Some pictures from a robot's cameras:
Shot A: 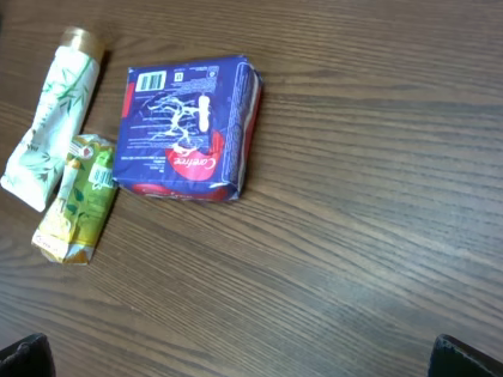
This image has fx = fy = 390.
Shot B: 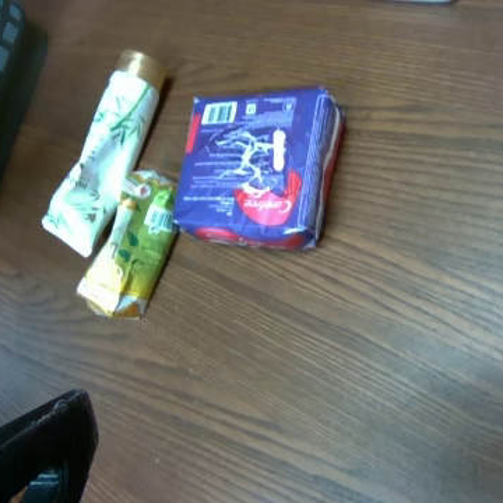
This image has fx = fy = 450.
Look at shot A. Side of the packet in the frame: left.
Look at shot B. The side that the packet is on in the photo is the left.
